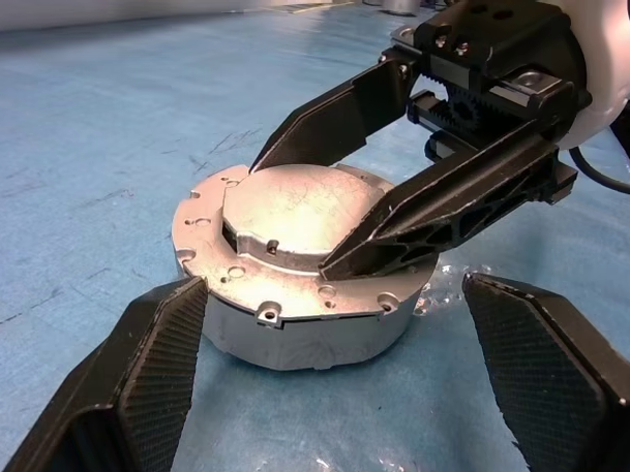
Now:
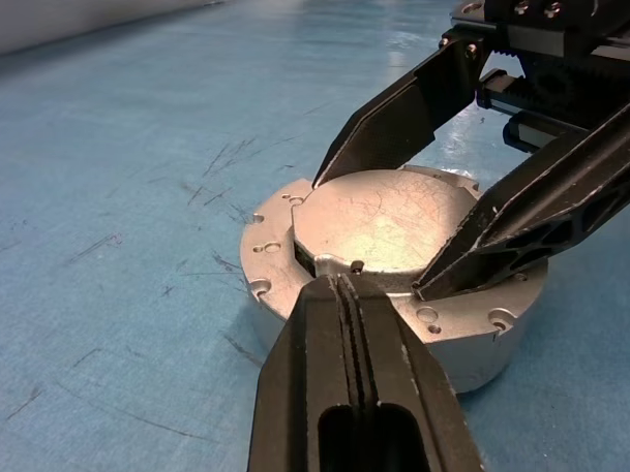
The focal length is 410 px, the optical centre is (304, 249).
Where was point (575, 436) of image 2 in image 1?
[479, 369]
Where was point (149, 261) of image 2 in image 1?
[156, 212]
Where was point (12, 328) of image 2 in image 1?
[37, 246]
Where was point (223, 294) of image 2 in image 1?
hidden
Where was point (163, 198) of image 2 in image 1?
[173, 167]
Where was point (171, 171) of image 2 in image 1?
[181, 147]
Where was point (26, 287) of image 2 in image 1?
[49, 218]
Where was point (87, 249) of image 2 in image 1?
[103, 196]
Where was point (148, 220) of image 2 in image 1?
[158, 181]
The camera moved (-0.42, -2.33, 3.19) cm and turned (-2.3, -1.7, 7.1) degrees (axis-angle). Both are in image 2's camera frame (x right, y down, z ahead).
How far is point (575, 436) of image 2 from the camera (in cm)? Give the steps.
Match in image 1: (479, 369)
Lens distortion: small
With the camera's turn undone = (479, 369) rotated by (2.3, 1.7, -7.1) degrees = (504, 330)
Disparity in y = 330 - 436 = -106 px
Pixels from centre = 330 - 249 = 81 px
Depth = (focal length · move down - pixels from centre · move ahead) / disparity = (410 · (-2.33) - 81 · 3.19) / (-106) = (-955.3 - 258.39) / (-106) = -1213.69 / (-106) = 11.4 cm
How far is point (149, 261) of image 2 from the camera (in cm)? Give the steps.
Match in image 1: (156, 212)
Lens distortion: small
With the camera's turn undone = (156, 212) rotated by (2.3, 1.7, -7.1) degrees = (165, 214)
Disparity in y = 214 - 261 = -47 px
Pixels from centre = 214 - 249 = -35 px
Depth = (focal length · move down - pixels from centre · move ahead) / disparity = (410 · (-2.33) - (-35) · 3.19) / (-47) = (-955.3 - (-111.65)) / (-47) = -843.65 / (-47) = 17.9 cm
